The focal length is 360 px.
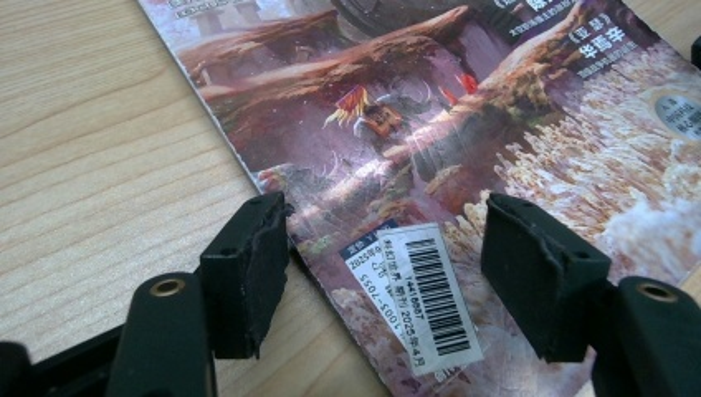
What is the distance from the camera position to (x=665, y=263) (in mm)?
118

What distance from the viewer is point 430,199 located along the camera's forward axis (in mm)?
120

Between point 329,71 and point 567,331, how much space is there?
0.116 metres

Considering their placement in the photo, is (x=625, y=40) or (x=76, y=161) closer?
(x=76, y=161)

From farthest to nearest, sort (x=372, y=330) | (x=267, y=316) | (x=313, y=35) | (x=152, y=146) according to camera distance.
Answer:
(x=313, y=35) > (x=152, y=146) > (x=372, y=330) > (x=267, y=316)

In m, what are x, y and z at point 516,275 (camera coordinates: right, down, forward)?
(0.037, 0.017, 0.079)

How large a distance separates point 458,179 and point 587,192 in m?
0.048

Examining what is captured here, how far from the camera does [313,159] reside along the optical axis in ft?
0.404

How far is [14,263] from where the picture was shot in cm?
9.9

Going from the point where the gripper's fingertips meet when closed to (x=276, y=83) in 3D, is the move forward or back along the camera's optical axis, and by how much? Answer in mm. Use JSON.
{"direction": "forward", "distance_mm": 25}

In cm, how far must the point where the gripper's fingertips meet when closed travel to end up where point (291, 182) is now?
3.2

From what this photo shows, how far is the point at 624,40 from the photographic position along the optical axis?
16.3 cm

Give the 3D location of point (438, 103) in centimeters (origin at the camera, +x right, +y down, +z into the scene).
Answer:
(3.4, -3.7, 13.9)

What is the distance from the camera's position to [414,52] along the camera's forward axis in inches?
5.86

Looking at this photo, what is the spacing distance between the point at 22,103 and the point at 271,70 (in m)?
0.087

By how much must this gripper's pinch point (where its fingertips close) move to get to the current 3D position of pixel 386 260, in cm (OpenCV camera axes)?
(0.1, 1.1, -0.4)

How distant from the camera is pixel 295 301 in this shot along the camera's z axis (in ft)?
0.334

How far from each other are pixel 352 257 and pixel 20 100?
12.8 cm

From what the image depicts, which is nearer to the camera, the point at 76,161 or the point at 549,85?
the point at 76,161

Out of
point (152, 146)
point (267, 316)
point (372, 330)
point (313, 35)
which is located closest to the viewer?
point (267, 316)

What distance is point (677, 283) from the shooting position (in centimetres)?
10.6

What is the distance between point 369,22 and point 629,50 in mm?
119

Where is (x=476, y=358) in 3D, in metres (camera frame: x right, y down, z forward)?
(0.035, 0.044, 0.099)

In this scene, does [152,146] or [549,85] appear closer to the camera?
[152,146]

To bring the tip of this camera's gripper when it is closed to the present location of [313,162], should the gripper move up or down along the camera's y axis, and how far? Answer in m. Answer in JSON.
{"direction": "up", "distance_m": 0.020}

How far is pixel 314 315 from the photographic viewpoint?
10.0 cm

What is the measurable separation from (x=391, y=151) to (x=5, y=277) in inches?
4.66
